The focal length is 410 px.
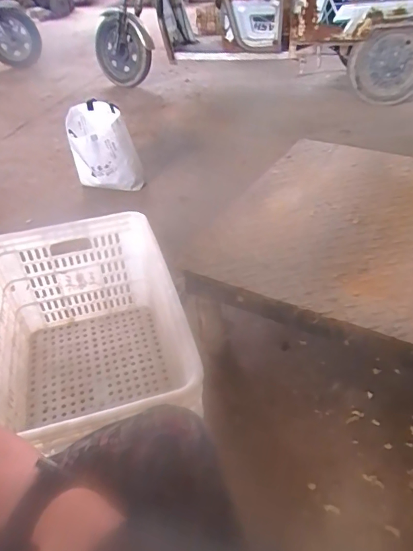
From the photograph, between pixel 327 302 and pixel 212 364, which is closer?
pixel 327 302

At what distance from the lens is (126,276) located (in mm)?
1018

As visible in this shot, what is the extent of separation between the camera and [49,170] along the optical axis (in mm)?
1786

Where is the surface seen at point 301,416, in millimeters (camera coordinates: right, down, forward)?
(193, 286, 835)

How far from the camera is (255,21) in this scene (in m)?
1.954

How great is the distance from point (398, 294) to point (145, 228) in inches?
20.86

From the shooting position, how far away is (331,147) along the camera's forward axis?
1368mm

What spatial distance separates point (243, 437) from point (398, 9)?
2.031 metres

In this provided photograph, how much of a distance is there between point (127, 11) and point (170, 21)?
0.364m

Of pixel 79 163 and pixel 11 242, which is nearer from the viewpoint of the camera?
pixel 11 242

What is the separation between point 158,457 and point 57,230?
70.0cm

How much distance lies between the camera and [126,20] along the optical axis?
7.533 ft

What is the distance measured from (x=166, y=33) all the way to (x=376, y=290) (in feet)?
6.822

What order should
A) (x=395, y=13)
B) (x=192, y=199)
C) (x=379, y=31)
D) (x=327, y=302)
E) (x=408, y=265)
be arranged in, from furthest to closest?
(x=379, y=31)
(x=395, y=13)
(x=192, y=199)
(x=408, y=265)
(x=327, y=302)

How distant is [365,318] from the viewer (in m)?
0.727

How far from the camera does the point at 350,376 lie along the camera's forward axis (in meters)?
0.896

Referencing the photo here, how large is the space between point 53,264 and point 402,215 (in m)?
0.845

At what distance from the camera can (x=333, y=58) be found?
7.874ft

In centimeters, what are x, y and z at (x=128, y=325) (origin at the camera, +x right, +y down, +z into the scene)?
(-19.5, 12.4, 103.2)

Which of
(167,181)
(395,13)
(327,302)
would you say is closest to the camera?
(327,302)

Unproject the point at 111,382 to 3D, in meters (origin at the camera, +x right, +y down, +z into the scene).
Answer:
(-0.208, 0.234, 0.898)

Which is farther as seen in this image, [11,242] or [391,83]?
[391,83]

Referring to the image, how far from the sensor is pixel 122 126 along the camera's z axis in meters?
1.523
